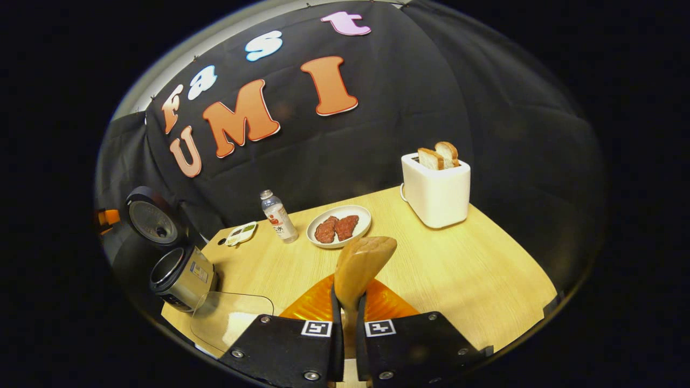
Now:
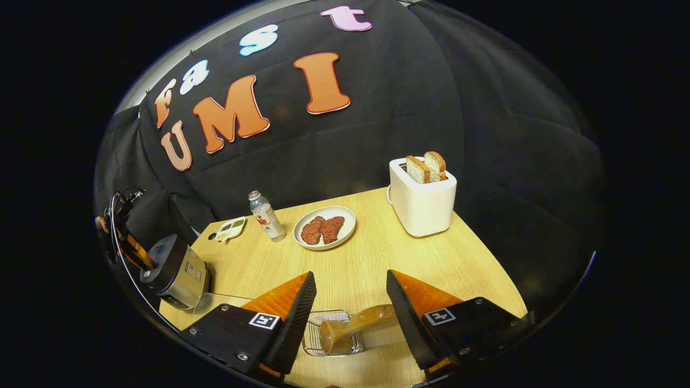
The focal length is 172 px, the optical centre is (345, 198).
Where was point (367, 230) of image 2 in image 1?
[383, 227]
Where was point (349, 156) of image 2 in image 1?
[359, 156]
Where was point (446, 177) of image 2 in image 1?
[459, 164]
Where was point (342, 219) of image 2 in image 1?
[356, 217]
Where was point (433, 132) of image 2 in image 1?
[439, 129]
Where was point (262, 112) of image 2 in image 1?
[272, 115]
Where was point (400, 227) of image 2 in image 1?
[417, 221]
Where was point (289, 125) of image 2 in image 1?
[299, 127]
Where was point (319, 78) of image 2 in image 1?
[326, 81]
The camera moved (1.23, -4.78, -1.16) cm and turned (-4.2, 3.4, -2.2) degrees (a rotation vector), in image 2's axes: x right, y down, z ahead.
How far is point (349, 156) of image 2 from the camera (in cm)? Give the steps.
Same point in image 1: (359, 156)
Lens distortion: small
With the camera's turn undone = (359, 156) rotated by (4.2, -3.4, 2.2) degrees = (351, 143)
Disparity in y = 143 − 156 = -13 px
Pixels from centre = 143 − 198 = -55 px
Depth = (focal length × move down − pixels from centre × move ahead) / disparity = (172 × (-4.78) − (-55) × (-1.16)) / (-13) = (-822.16 − 63.8) / (-13) = -885.96 / (-13) = 68.2 cm
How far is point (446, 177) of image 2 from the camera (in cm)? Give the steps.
Same point in image 1: (459, 164)
Lens distortion: too large to triangulate
Depth ≈ 35.0 cm
